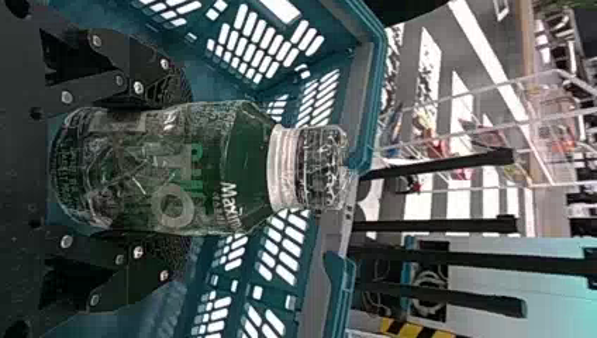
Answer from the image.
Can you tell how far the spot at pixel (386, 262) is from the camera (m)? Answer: 2.07
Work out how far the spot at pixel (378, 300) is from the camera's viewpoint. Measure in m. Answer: 2.01
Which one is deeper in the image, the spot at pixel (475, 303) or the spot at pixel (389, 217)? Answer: spot at pixel (389, 217)
